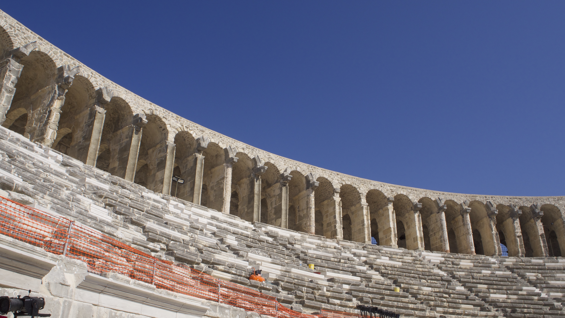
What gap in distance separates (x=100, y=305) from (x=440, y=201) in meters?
29.3

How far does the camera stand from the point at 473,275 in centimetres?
2325

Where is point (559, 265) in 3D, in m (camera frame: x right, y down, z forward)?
(15.80, 6.05, 26.72)

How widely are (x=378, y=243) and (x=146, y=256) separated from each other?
1014 inches

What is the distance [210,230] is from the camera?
1816 cm

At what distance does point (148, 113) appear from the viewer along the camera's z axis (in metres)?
24.2

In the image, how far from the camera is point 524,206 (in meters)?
34.3

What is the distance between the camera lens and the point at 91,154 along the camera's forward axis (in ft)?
68.9

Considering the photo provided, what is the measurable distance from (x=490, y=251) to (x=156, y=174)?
77.2 feet

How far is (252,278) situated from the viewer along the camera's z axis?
47.8 ft

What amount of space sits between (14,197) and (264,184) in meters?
20.9

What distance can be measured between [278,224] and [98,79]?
1294cm

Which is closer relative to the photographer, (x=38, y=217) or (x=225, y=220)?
(x=38, y=217)

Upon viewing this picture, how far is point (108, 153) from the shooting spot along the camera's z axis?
90.8ft

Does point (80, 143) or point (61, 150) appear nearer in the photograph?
point (80, 143)

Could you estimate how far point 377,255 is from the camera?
24672 millimetres

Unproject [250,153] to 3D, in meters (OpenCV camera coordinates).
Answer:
(-1.95, -0.36, 28.22)

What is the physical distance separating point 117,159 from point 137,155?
1.16 meters

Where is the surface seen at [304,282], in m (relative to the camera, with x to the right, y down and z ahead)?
(0.78, 4.39, 16.70)

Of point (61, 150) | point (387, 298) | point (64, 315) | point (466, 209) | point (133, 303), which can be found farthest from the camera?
point (466, 209)

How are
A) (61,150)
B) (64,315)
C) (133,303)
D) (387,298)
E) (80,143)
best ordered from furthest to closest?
(61,150)
(80,143)
(387,298)
(133,303)
(64,315)

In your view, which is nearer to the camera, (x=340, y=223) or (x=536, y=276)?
(x=536, y=276)

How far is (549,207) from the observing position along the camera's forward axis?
34625 mm
